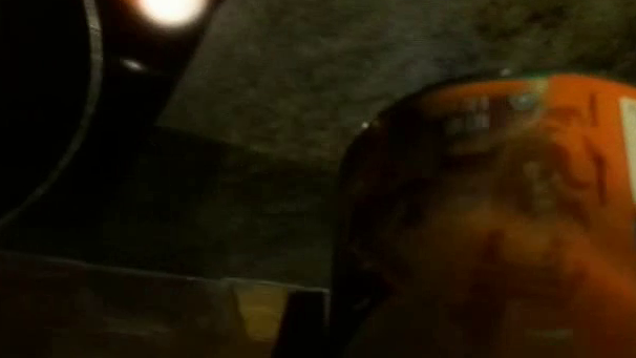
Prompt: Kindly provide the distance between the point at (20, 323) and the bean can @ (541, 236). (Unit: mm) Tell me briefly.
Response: Best guess: 369 mm.

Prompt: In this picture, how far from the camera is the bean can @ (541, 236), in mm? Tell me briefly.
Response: Estimated at 121 mm.

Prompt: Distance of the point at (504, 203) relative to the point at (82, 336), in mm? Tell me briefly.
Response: Close to 364 mm.

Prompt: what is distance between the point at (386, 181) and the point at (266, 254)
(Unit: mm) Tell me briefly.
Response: Around 390 mm, point to point.

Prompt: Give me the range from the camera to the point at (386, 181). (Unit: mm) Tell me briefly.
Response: It's 141 mm away.

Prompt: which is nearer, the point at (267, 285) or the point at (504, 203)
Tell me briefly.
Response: The point at (504, 203) is nearer the lens.

